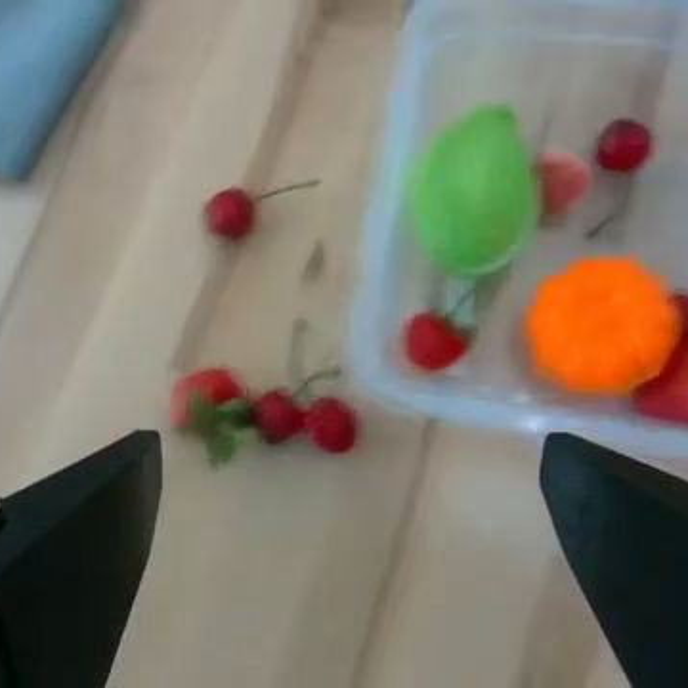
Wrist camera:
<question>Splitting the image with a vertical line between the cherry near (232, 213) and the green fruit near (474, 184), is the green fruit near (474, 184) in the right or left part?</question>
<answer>Right</answer>
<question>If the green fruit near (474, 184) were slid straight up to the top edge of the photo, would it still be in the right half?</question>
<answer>Yes</answer>
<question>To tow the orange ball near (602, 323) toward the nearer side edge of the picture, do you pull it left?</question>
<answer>No</answer>
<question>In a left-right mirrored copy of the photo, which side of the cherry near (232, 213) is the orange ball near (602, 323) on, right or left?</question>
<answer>Left</answer>
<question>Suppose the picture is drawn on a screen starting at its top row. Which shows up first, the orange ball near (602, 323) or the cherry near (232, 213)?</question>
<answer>The cherry</answer>
